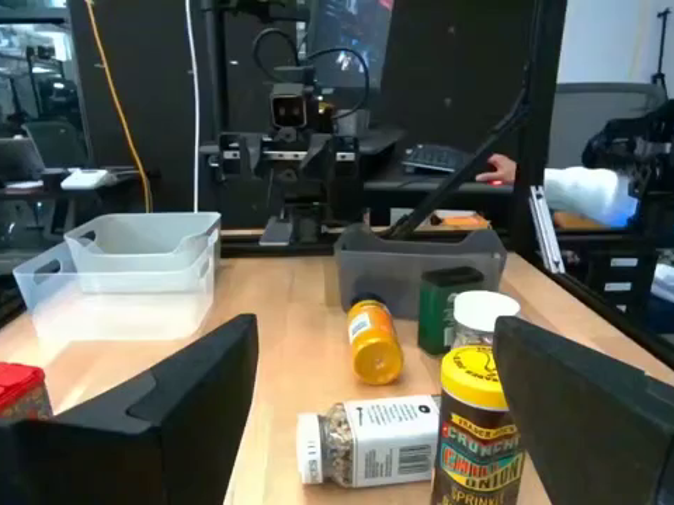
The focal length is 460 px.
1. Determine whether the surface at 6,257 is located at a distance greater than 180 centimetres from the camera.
yes
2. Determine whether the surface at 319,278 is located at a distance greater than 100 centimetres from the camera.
no
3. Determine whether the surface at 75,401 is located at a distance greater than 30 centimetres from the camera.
yes
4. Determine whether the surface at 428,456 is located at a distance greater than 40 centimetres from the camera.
no
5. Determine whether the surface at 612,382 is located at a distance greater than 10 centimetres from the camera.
no
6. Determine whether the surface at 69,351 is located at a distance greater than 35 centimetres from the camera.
yes
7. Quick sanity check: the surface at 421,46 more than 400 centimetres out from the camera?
no
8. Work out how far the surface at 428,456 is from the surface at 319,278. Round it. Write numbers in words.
forty centimetres
